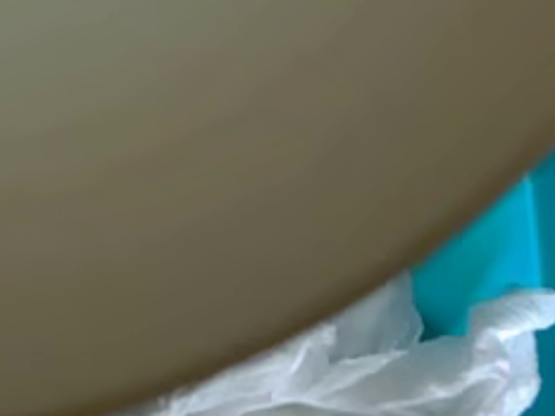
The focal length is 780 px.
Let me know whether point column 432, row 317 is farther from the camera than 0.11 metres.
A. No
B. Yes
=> B.
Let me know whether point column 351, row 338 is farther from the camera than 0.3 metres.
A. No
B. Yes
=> A.
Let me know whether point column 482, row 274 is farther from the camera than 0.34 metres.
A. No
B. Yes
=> A.
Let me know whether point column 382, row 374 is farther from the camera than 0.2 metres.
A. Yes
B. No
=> B.
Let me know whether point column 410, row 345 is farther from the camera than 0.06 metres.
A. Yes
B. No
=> A.
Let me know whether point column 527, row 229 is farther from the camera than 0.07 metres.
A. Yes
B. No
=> A.
